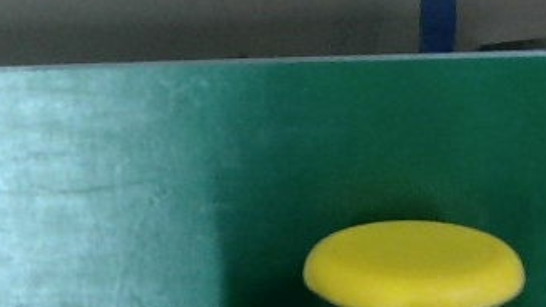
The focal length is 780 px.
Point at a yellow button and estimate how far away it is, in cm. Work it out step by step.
Pixel: (406, 277)
Edges: (304, 278), (523, 278)
Size in pixels = 523 − 304 = 219 px
Physical size ≈ 4.1 cm
Depth = focal length × physical size ÷ size in pixels = 780 × 4.1 ÷ 219 = 14.6 cm
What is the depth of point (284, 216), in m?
0.165
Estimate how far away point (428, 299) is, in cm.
13.7
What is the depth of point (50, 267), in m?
0.168
